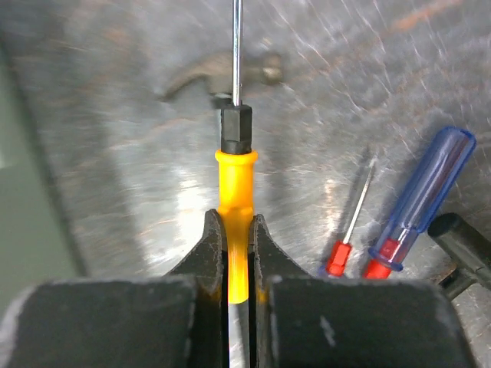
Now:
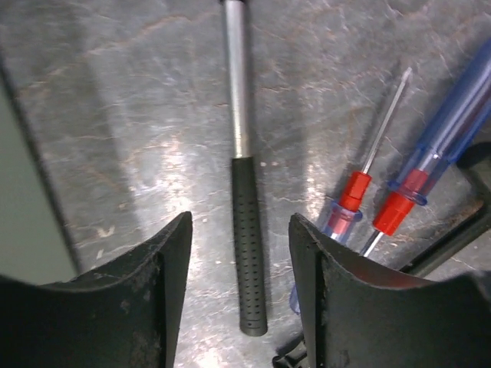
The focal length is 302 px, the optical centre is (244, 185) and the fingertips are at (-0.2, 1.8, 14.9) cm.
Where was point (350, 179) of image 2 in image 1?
[334, 247]
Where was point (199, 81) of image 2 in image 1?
[201, 168]
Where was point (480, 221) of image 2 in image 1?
[454, 282]
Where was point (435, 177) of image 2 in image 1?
[407, 246]
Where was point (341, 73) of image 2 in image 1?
[319, 158]
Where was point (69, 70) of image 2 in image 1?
[96, 162]
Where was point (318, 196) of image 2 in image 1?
[308, 261]
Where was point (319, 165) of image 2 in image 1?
[306, 235]
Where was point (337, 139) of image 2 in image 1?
[321, 211]
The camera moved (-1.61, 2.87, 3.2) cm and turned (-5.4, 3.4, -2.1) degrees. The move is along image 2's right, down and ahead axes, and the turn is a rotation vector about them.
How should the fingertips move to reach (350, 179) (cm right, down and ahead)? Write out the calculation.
Match in image 1: (334, 247)
Lens distortion: small
With the camera's turn undone = (334, 247) rotated by (5.4, -3.4, 2.1) degrees = (312, 220)
Shift in y = 220 - 179 = 41 px
Pixels from centre = 220 - 185 = 35 px
Depth = (focal length · move down - pixels from centre · move ahead) / shift = (302 · 2.87 - 35 · 3.2) / 41 = (866.74 - 112) / 41 = 754.74 / 41 = 18.4 cm
Right of the camera = (x - centre x) · depth / focal length = (350 - 244) · 18.4 / 302 = 6.5 cm
Down from the camera = (y - centre y) · depth / focal length = (179 - 185) · 18.4 / 302 = -0.4 cm
From the fingertips = (right, down, depth) - fingertips = (6.5, -0.4, 18.4) - (-0.2, 1.8, 14.9) = (6.7, -2.2, 3.5) cm
Between the fingers? no
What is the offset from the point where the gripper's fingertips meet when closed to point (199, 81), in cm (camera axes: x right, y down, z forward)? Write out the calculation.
Match in image 1: (201, 168)
Lens distortion: small
With the camera's turn undone = (201, 168) rotated by (5.4, -3.4, 2.1) degrees = (183, 137)
Shift in y = 137 - 81 = 56 px
Pixels from centre = 137 - 185 = -48 px
Depth = (focal length · move down - pixels from centre · move ahead) / shift = (302 · 2.87 - (-48) · 3.2) / 56 = (866.74 - (-153.6)) / 56 = 1020.34 / 56 = 18.2 cm
Right of the camera = (x - centre x) · depth / focal length = (199 - 244) · 18.2 / 302 = -2.7 cm
Down from the camera = (y - centre y) · depth / focal length = (81 - 185) · 18.2 / 302 = -6.3 cm
From the fingertips = (right, down, depth) - fingertips = (-2.7, -6.3, 18.2) - (-0.2, 1.8, 14.9) = (-2.5, -8.1, 3.3) cm
Between the fingers? no
